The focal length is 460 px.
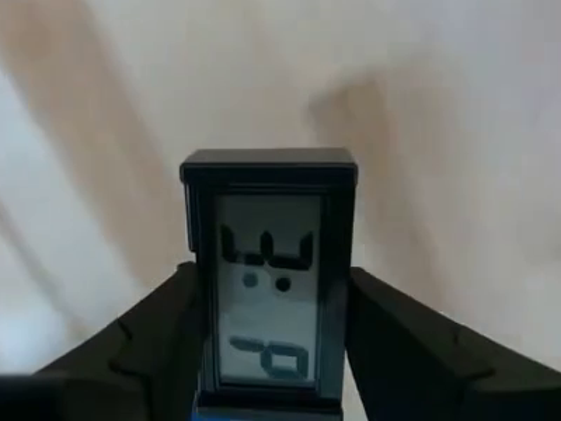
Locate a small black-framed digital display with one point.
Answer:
[269, 282]

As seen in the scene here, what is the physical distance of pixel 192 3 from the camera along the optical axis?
13.7cm

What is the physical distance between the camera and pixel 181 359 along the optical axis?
75 millimetres

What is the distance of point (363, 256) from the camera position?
0.168 m

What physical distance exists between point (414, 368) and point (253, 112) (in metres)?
0.099

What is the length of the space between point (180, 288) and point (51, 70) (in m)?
0.106

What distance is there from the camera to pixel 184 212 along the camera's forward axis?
0.167 metres

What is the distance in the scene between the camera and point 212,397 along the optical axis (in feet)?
0.340

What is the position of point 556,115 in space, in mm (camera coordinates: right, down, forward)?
(81, -28, 143)

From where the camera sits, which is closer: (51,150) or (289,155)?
(289,155)

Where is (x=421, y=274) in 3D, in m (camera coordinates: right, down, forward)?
(0.050, 0.023, 0.169)

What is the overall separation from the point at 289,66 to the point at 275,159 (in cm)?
6.2

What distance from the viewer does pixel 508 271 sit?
0.166m

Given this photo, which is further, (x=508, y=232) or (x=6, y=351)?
(x=6, y=351)

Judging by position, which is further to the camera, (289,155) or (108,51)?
(108,51)

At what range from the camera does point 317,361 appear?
10.2 centimetres

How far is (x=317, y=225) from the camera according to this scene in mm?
93

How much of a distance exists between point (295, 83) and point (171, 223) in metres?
0.069
